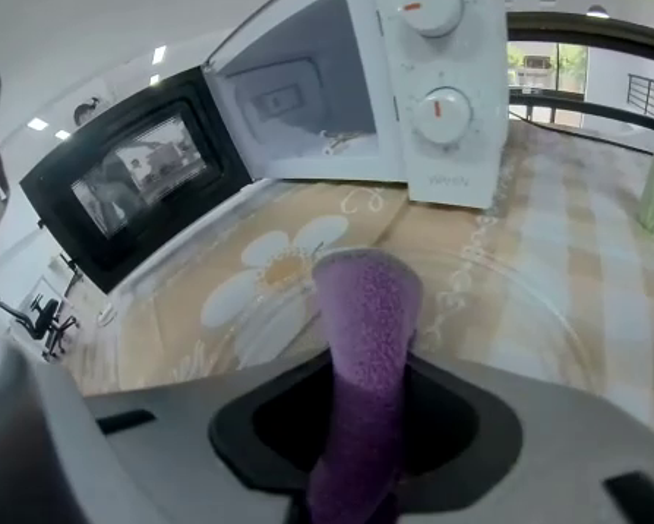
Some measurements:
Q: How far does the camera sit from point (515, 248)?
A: 13.4 centimetres.
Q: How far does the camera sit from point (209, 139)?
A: 34.7 centimetres.
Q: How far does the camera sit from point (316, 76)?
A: 41.3 centimetres.
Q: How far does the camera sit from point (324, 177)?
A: 31.3 centimetres.
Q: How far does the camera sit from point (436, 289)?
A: 14.1 centimetres.
